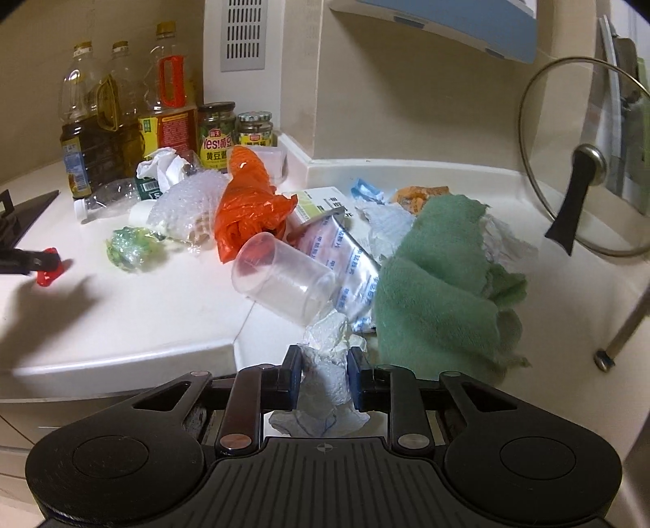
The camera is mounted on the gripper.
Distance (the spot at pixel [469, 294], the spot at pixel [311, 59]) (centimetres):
33
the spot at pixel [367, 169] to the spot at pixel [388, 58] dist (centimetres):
16
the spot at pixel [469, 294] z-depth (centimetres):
17
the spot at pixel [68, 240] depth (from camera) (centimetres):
32
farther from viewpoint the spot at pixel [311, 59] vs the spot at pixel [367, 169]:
spot at pixel [367, 169]
